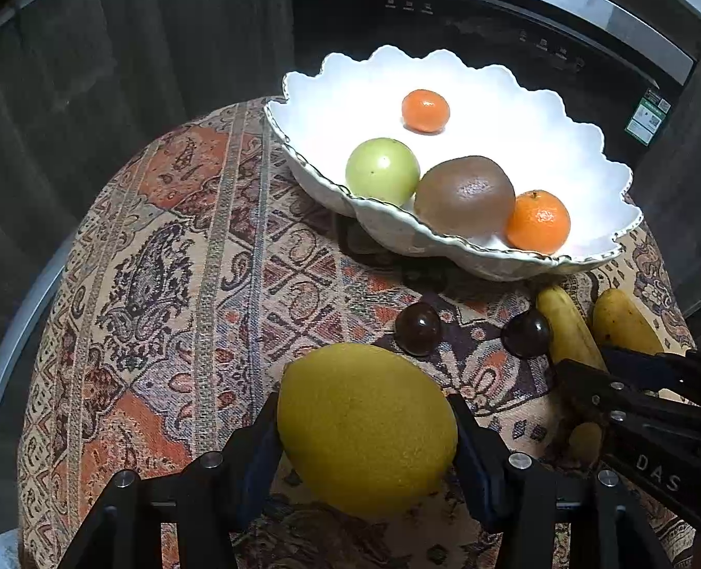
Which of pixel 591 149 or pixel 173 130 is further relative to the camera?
pixel 173 130

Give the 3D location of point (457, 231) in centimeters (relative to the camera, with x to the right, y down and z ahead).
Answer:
(6.3, -3.2, 17.9)

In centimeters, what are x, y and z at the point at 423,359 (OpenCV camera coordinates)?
(4.0, 4.1, 16.7)

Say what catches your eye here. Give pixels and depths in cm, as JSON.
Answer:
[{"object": "patterned cloth", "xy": [173, 278], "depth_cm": 19.4}, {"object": "big yellow citrus", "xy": [366, 428], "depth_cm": 7.5}]

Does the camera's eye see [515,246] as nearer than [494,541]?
No

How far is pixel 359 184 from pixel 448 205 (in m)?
0.055

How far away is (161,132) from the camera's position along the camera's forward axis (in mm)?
368

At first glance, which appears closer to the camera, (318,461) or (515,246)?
(318,461)

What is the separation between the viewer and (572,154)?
8.99 inches

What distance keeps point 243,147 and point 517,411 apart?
309 millimetres

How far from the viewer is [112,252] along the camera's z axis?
0.208 metres

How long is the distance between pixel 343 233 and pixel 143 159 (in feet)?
0.840

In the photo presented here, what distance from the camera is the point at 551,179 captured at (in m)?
0.240

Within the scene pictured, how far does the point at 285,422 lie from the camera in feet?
0.283

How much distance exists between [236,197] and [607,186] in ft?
0.986

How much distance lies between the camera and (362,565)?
10.7 cm

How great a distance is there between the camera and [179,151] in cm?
28.0

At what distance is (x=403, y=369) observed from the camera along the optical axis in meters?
0.089
